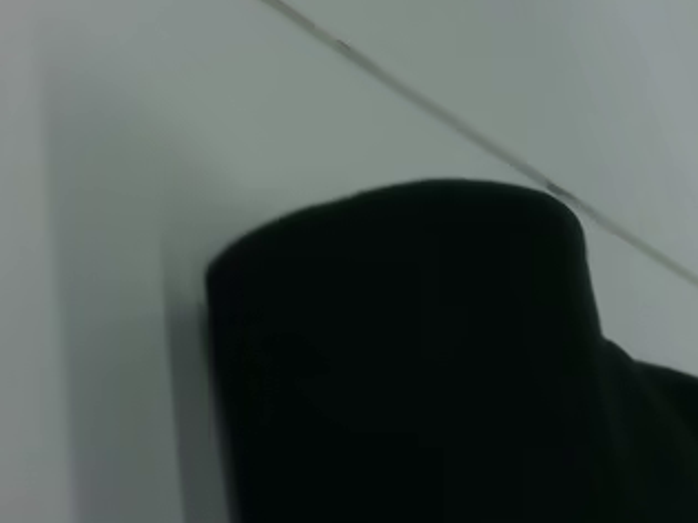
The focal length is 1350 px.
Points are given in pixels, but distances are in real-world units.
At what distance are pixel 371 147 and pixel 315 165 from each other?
32 millimetres

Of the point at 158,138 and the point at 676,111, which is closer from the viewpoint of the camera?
the point at 158,138

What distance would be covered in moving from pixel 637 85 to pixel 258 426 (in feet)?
1.23

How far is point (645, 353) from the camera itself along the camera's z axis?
43.2 cm

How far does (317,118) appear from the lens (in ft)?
1.10

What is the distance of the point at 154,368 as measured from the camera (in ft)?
0.78

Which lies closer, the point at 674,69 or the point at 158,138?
the point at 158,138

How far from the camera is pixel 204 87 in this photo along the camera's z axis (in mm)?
297

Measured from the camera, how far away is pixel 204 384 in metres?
0.25

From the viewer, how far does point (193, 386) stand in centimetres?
24.3

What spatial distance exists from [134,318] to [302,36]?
132 millimetres

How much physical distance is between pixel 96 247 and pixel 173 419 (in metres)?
0.03

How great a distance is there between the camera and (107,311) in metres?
0.23

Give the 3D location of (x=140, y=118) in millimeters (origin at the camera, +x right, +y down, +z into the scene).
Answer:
(-42, -29, 271)

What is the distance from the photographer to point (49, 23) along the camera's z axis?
0.857ft

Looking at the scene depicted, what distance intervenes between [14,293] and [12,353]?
12 mm

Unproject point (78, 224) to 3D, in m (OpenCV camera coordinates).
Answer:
(-0.048, -0.007, 0.239)

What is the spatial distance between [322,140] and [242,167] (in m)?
0.04

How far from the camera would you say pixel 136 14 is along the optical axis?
28.8cm

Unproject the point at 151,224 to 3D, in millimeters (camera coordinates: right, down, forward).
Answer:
(-38, -7, 256)
